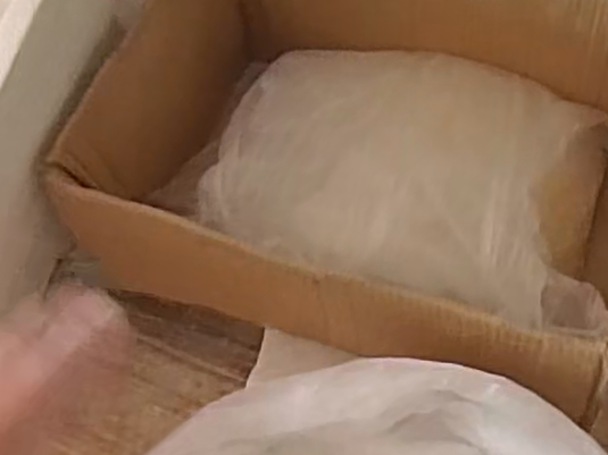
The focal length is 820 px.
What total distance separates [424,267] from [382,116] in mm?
142

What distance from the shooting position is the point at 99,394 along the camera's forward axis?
0.819 metres

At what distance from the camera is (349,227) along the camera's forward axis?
71.4 centimetres

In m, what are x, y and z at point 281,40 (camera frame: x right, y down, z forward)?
(-0.022, -0.216, 0.947)

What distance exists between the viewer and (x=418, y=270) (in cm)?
71.6

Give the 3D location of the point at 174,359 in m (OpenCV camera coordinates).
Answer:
(-0.125, 0.132, 0.840)

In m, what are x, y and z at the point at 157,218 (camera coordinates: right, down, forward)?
(-0.120, -0.008, 0.706)

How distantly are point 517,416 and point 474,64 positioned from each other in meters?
0.396

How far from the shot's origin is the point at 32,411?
0.484 meters

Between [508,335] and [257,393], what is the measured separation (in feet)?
0.614

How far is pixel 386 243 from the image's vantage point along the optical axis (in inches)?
28.04

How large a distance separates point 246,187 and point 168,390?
0.705 feet

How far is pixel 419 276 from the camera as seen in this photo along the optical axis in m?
0.717

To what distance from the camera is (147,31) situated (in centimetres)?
78.9

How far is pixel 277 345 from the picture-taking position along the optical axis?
2.511 ft

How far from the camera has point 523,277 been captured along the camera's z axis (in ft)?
2.269

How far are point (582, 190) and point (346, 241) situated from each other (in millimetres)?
249
